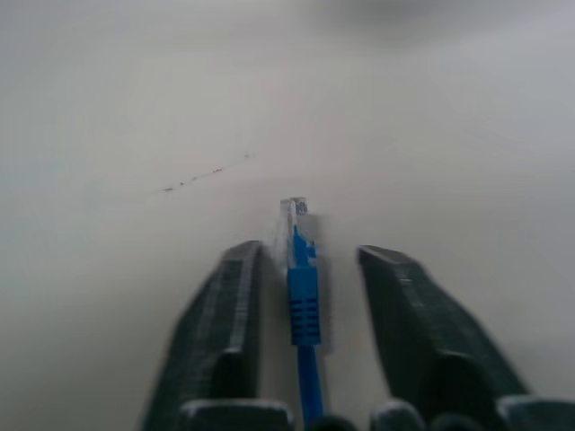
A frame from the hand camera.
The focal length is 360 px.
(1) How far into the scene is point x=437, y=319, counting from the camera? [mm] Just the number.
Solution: 66
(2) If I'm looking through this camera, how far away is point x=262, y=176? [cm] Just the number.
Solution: 12.0
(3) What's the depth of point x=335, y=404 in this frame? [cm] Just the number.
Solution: 10.0
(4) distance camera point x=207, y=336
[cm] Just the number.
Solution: 6.3
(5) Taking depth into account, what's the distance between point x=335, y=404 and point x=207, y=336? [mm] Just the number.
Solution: 57
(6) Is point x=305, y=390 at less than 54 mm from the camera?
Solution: No.
